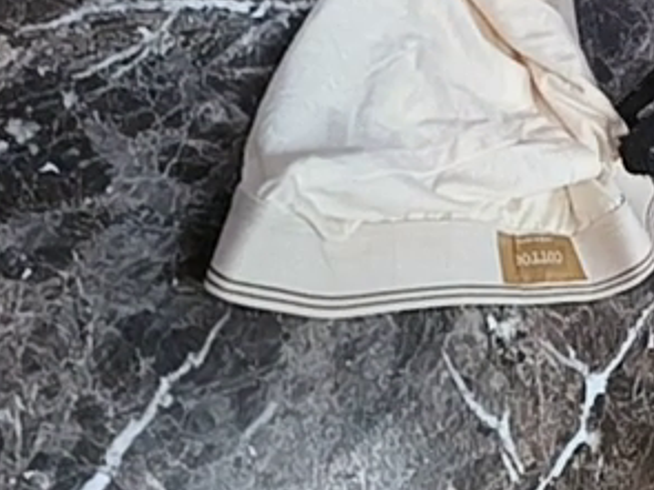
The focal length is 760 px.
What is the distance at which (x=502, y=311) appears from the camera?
33.1 cm

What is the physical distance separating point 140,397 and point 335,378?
2.96 inches

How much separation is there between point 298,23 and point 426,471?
0.187 m

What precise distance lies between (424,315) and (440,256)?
0.99 inches

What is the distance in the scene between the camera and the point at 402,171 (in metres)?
0.283

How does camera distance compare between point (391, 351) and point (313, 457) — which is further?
point (391, 351)

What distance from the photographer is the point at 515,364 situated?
0.329 m

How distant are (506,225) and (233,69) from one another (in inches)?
5.33

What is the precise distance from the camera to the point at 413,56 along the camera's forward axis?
321mm

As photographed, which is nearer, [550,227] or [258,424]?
[258,424]

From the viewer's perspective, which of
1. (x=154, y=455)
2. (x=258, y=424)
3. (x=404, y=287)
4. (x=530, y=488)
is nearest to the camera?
(x=154, y=455)

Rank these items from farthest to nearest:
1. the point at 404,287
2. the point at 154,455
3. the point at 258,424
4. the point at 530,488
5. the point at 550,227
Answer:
1. the point at 550,227
2. the point at 530,488
3. the point at 404,287
4. the point at 258,424
5. the point at 154,455

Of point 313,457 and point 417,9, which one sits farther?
point 417,9

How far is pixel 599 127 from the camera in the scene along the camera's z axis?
0.341 meters

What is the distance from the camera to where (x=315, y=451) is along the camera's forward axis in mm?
269

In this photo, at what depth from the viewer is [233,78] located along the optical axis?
0.918 feet

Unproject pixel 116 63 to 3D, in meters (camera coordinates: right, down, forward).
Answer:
(-0.074, -0.064, 0.255)

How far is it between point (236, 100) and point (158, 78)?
31mm

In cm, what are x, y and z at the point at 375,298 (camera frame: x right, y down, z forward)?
(1.8, 2.0, 28.6)

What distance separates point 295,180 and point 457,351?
10.9 centimetres

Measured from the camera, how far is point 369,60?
0.309 metres

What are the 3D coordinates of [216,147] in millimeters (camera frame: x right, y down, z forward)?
(-40, -35, 271)

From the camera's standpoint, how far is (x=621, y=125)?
0.348 metres
